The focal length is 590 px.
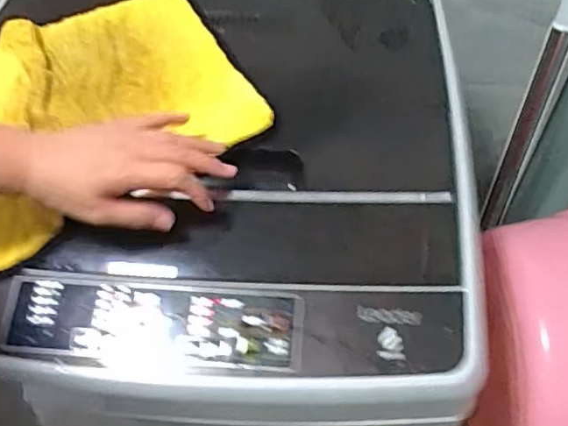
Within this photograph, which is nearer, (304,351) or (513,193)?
(304,351)

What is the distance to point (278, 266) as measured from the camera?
1.576 feet

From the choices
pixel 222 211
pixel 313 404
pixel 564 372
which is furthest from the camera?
pixel 564 372

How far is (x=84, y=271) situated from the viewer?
48.5 centimetres

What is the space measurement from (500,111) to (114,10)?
68.7cm

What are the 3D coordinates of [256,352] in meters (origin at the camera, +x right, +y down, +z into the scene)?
(-0.022, 0.108, 0.453)

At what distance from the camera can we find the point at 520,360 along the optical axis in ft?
1.97

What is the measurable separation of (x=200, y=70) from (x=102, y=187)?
20.8 centimetres

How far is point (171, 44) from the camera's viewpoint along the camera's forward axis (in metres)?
0.62

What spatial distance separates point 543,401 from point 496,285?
11.9 centimetres

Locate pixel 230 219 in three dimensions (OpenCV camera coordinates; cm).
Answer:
(-4.7, 0.6, 49.9)

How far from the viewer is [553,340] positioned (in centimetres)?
58.6

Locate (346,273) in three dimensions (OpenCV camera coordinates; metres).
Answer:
(0.050, 0.049, 0.477)

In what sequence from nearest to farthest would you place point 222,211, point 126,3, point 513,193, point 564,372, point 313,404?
point 313,404
point 222,211
point 564,372
point 126,3
point 513,193

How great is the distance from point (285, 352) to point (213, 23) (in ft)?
1.26

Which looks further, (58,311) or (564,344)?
(564,344)

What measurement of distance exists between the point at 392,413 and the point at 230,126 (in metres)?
0.28

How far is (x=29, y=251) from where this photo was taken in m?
0.49

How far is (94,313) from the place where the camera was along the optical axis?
0.47 meters

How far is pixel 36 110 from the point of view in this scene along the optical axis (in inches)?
21.53

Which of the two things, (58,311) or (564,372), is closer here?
(58,311)

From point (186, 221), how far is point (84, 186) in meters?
0.10

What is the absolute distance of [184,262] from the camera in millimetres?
484
